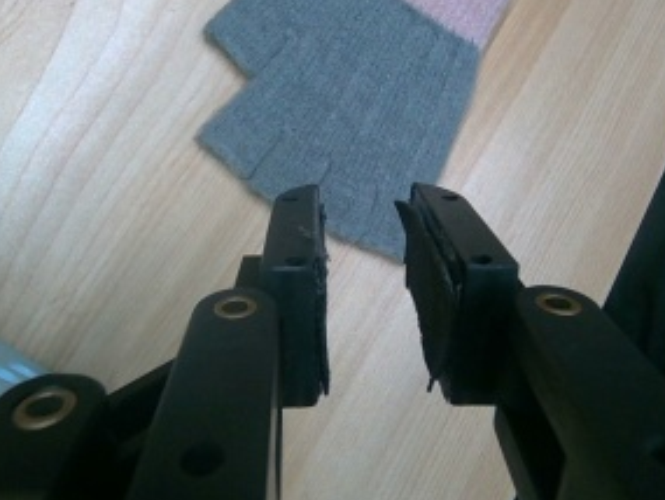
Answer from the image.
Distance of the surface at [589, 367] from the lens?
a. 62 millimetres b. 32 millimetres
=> a
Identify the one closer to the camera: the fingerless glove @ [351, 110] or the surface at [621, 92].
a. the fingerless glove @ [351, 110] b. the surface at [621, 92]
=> a
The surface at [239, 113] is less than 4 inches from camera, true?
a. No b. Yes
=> a
